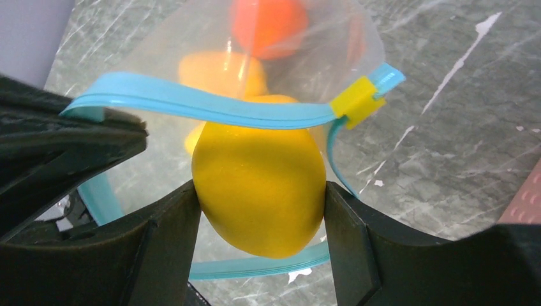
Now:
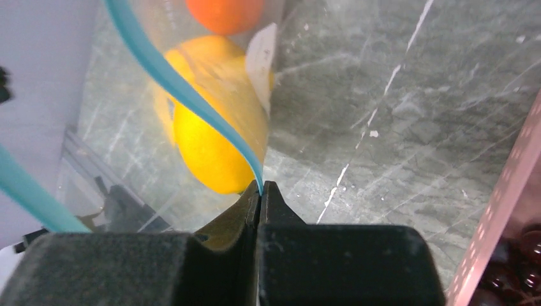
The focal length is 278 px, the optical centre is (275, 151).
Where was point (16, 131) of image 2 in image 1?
out of view
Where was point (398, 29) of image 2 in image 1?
[417, 92]
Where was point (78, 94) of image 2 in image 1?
[42, 70]
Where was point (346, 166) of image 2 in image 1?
hidden
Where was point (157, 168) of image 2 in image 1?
[137, 172]
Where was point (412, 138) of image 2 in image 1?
[413, 193]
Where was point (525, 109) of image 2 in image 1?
[513, 187]
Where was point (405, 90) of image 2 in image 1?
[414, 149]
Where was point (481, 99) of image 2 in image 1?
[479, 172]
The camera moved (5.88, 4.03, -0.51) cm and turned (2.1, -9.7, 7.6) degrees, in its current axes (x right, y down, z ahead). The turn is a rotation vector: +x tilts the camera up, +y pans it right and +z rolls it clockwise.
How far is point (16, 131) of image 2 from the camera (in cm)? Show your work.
Same point in image 1: out of view, so can't triangulate
Depth ≈ 49.6 cm
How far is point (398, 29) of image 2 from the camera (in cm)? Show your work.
Same point in image 1: (417, 92)
Lens distortion: small
With the camera's turn undone = (417, 92) rotated by (-2.1, 9.7, -7.6) degrees = (471, 74)
Shift in x = 471 - 398 = 73 px
Pixels from centre = 471 - 275 = 196 px
Depth = (focal length × move right - pixels from centre × move ahead) / shift = (278 × 5.88 - 196 × (-0.51)) / 73 = (1634.64 - (-99.96)) / 73 = 1734.6 / 73 = 23.8 cm
